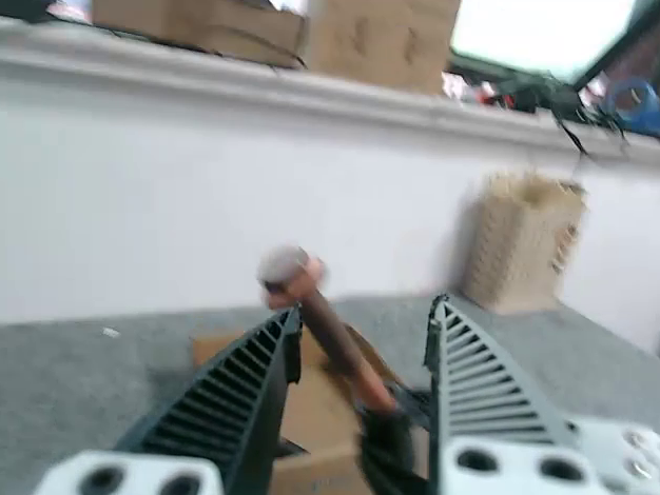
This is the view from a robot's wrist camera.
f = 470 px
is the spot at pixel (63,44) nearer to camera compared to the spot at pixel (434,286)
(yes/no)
Yes
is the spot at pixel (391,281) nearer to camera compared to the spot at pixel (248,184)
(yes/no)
No
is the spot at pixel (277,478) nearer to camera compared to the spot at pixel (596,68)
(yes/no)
Yes
